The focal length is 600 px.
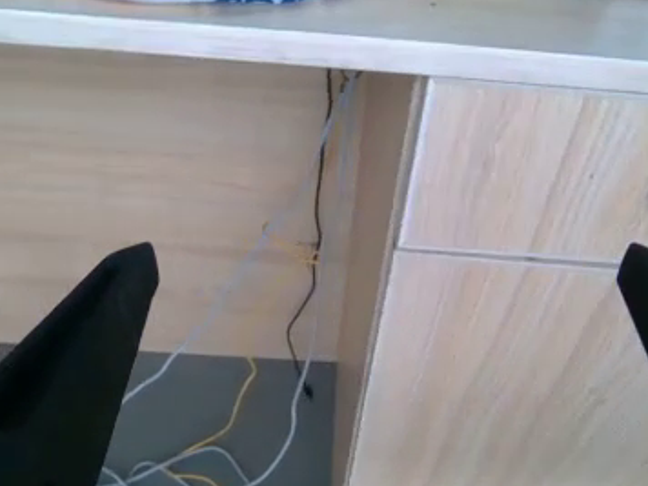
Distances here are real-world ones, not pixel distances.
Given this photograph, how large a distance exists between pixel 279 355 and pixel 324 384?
0.405 feet

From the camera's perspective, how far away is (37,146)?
1002 mm

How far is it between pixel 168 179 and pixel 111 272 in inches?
36.86

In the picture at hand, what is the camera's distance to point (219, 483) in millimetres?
1132

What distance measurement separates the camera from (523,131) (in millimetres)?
315

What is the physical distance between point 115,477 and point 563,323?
98.0 cm

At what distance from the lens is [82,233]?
1121 mm

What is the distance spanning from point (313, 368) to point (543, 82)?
1.073 meters

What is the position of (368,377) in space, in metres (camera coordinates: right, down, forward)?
(0.037, 0.110, 0.487)

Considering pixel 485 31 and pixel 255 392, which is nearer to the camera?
pixel 485 31

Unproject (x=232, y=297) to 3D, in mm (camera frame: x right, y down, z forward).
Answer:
(-180, 111, 1208)

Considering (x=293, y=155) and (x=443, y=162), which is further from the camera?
(x=293, y=155)

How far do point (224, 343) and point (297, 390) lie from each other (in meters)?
0.190

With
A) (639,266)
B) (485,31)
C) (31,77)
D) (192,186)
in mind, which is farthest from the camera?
(192,186)

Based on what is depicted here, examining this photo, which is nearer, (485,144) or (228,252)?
(485,144)

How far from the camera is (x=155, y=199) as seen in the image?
1054 mm

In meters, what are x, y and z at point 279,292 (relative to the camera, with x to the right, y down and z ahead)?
(-0.085, 0.098, 1.185)

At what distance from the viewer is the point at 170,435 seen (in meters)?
1.199

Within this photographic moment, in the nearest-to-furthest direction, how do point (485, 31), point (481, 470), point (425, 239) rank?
point (485, 31) → point (425, 239) → point (481, 470)

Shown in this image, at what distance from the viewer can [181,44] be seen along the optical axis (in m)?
0.284

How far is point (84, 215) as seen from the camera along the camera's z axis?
3.574 feet

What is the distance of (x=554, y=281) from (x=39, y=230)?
3.248 feet

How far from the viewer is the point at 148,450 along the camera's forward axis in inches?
46.42
